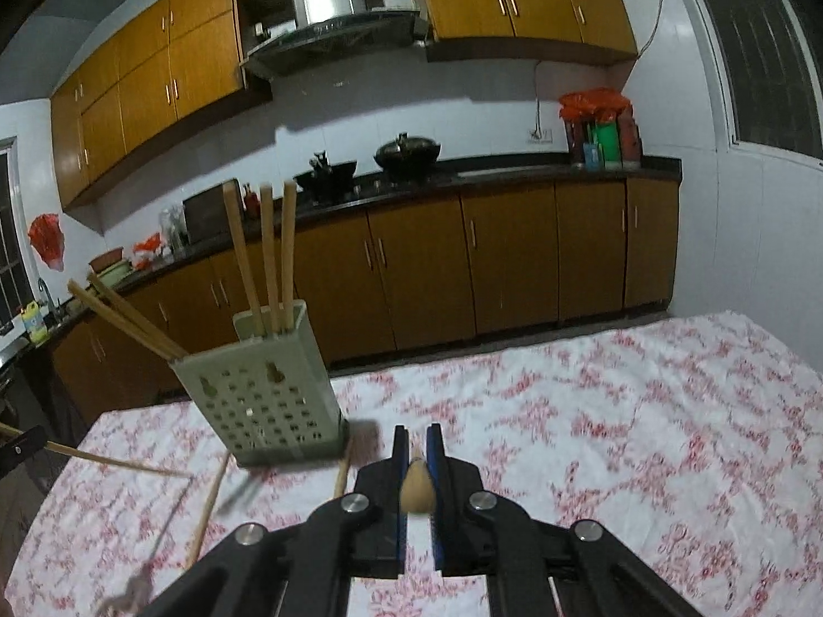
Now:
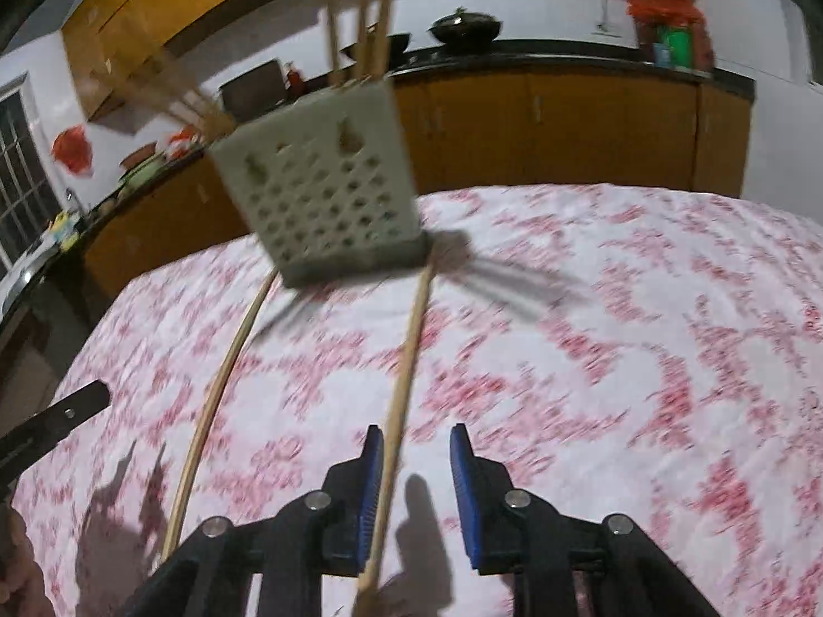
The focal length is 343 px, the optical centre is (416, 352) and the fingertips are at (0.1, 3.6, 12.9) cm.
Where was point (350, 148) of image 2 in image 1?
[276, 380]
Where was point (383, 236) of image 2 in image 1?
[309, 437]
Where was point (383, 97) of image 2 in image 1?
[296, 343]
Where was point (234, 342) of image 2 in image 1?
[204, 509]
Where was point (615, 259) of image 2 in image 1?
[497, 441]
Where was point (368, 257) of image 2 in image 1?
[299, 452]
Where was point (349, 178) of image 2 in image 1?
[278, 400]
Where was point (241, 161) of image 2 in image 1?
[196, 378]
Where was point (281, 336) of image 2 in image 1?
[240, 512]
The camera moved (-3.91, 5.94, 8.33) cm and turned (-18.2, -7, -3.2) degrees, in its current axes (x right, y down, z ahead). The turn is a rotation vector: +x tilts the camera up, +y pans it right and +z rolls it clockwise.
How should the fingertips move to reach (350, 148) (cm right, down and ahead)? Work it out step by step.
In image 1: (276, 380)
Lens distortion: too large to triangulate
Depth ≈ 18.4 cm
Right of the camera ≈ -4.2 cm
Down from the camera ≈ -12.8 cm
Offset = (right, down, depth) - fingertips = (-4.2, -12.8, 18.4) - (0.1, 3.6, 12.9) = (-4.3, -16.4, 5.5) cm
Would closing now pinch that exact spot? no
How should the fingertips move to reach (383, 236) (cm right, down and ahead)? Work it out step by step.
In image 1: (309, 437)
Lens distortion: too large to triangulate
Depth ≈ 23.7 cm
Right of the camera ≈ -2.4 cm
Down from the camera ≈ -8.4 cm
Offset = (right, down, depth) - fingertips = (-2.4, -8.4, 23.7) - (0.1, 3.6, 12.9) = (-2.5, -12.0, 10.8) cm
Would closing now pinch that exact spot? no
